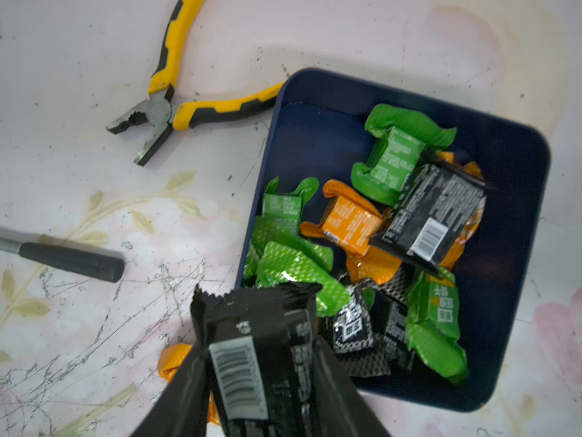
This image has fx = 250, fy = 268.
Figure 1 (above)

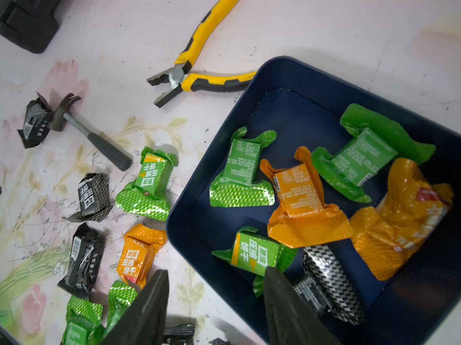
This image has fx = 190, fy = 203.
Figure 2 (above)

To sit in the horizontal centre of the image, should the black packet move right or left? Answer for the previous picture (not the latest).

Left.

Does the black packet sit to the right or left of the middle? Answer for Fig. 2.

Left.

